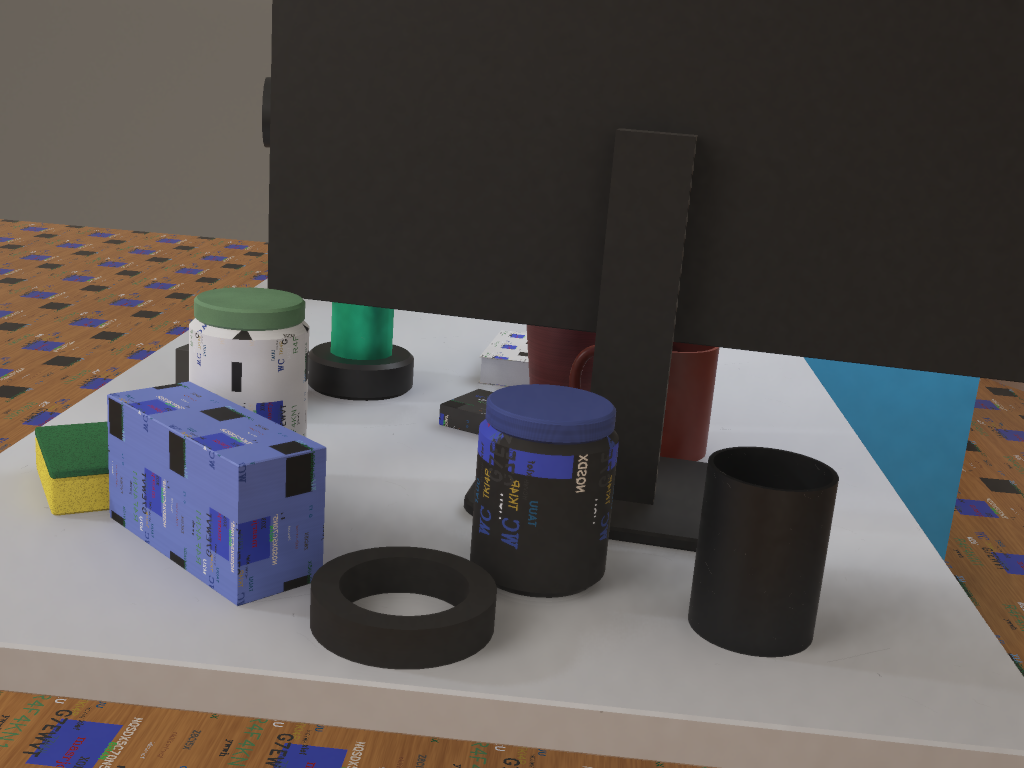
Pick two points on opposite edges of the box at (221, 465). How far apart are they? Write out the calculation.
Physical span ≈ 10.5 cm
Edge pixels: (175, 562), (248, 410)
Apparent span = √((248 − 175)² + (562 − 410)²) = 169 px
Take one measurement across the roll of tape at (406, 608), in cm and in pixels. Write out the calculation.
Physical span ≈ 10.4 cm
Edge pixels: (310, 608), (495, 608)
Apparent span = 495 − 310 = 185 px
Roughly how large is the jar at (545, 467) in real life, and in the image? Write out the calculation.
Physical span ≈ 13.5 cm
Edge pixels: (534, 596), (553, 385)
Apparent span = √((553 − 534)² + (596 − 385)²) = 212 px
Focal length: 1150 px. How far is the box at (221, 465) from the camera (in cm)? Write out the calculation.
Distance from the camera = focal length × physical span / apparent span = 1150 × 10.5 / 169 = 71.4 cm
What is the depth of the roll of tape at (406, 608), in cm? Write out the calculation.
Distance from the camera = focal length × physical span / apparent span = 1150 × 10.4 / 185 = 64.6 cm
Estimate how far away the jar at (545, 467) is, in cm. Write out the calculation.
Distance from the camera = focal length × physical span / apparent span = 1150 × 13.5 / 212 = 73.2 cm
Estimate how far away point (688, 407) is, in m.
0.968
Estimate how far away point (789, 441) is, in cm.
106.5
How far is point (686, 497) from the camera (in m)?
0.878
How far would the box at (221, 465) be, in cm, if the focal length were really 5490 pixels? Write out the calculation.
Distance from the camera = focal length × physical span / apparent span = 5490 × 10.5 / 169 = 341.1 cm
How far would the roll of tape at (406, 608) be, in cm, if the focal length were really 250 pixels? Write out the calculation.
Distance from the camera = focal length × physical span / apparent span = 250 × 10.4 / 185 = 14.1 cm
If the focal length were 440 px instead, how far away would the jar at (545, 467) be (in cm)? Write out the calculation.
Distance from the camera = focal length × physical span / apparent span = 440 × 13.5 / 212 = 28.0 cm
